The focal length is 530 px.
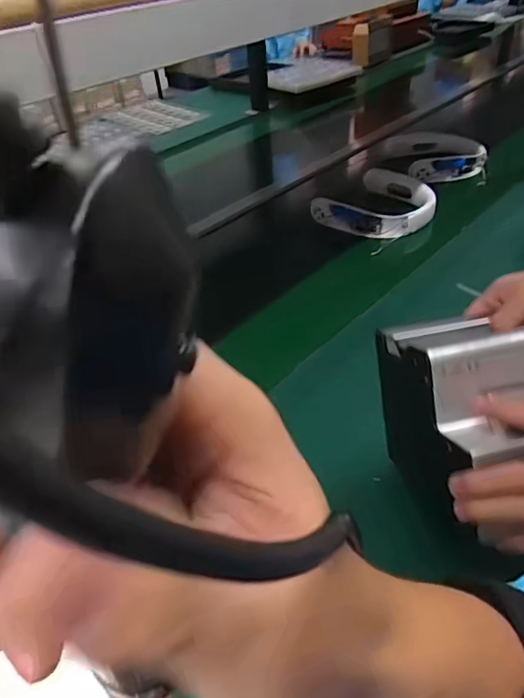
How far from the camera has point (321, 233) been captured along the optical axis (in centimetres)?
163.9

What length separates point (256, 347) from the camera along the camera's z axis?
0.883 meters

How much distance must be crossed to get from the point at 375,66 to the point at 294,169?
0.679m

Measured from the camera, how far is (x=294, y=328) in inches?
34.17

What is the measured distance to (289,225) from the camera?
172.2cm

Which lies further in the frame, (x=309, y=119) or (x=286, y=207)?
(x=309, y=119)

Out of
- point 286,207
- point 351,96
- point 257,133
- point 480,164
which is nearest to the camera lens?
point 480,164

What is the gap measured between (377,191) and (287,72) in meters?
1.110

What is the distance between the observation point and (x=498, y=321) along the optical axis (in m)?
0.521

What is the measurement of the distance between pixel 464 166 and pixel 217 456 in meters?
1.379

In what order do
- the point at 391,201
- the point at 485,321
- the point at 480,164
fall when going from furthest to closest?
1. the point at 480,164
2. the point at 391,201
3. the point at 485,321

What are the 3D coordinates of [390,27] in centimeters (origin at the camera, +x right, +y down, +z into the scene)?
(59.4, -148.8, 244.3)

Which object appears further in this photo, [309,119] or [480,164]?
[309,119]

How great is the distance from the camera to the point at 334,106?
2267 millimetres

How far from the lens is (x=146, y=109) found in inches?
69.46

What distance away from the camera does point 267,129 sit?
6.144 feet

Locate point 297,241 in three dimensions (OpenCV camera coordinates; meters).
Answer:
(0.117, -0.347, 1.715)

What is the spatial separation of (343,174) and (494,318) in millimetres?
821

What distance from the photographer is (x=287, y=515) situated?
113 mm

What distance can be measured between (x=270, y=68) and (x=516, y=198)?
4.229 feet

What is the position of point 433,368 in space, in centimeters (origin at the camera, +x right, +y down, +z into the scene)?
(14.2, 1.6, 43.7)

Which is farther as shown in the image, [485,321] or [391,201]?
[391,201]

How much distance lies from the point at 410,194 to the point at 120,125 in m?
0.971
